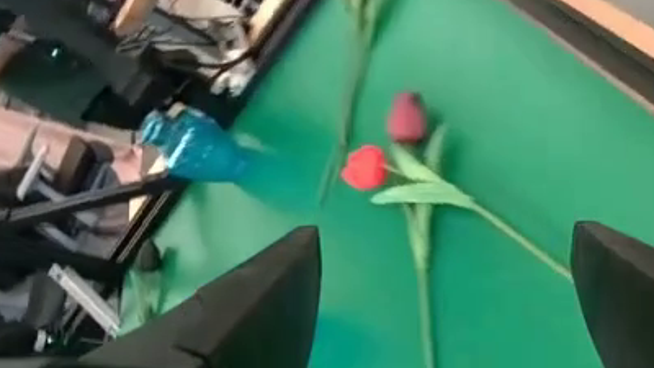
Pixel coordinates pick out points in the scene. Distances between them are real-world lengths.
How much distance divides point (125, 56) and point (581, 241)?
2.219 feet

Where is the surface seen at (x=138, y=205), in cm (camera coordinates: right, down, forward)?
(-34.3, 3.8, 102.5)

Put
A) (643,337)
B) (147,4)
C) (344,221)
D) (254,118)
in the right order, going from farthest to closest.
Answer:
(147,4)
(254,118)
(344,221)
(643,337)

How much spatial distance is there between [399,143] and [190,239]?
44.2cm

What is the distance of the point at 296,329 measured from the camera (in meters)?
0.09

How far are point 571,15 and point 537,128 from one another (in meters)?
0.08

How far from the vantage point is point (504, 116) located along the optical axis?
39.2 centimetres

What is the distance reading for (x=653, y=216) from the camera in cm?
27.9

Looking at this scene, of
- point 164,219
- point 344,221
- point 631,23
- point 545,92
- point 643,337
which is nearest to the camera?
point 643,337

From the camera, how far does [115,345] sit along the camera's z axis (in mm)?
65

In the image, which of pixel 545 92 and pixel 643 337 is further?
pixel 545 92

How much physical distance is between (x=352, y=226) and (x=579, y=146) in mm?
229

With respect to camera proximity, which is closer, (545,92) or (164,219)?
(545,92)

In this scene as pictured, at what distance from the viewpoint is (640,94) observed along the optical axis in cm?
30.5

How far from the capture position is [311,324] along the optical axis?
0.321 ft

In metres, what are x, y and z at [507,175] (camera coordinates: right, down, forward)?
(0.131, -0.006, 0.373)

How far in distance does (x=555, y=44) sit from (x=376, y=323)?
0.843ft

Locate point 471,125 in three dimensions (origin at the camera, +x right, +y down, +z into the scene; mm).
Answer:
(117, -48, 418)

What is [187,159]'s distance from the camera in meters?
0.67

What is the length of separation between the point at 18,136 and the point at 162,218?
10.073 feet

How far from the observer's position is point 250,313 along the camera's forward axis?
0.231 feet

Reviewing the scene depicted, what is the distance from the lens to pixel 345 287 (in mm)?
477

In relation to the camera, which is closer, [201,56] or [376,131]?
[376,131]
